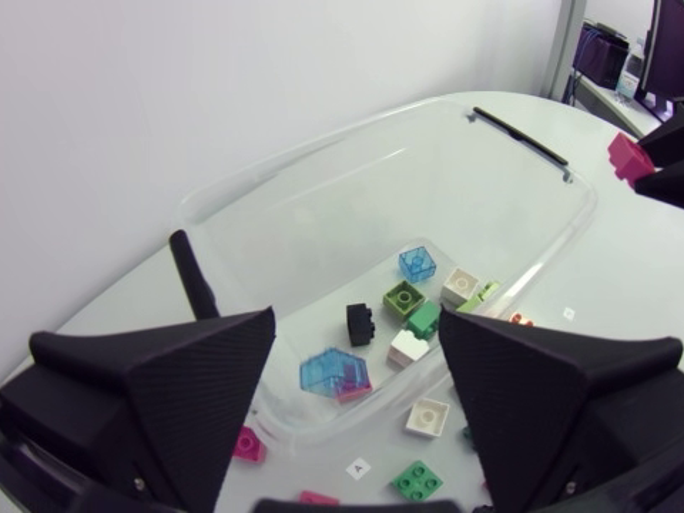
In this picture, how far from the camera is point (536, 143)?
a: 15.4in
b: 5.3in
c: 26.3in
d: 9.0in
d

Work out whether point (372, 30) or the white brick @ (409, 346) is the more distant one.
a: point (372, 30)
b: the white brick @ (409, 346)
a

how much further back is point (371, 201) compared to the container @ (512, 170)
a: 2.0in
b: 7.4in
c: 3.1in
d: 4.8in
a

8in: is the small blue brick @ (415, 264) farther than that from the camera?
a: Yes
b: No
a

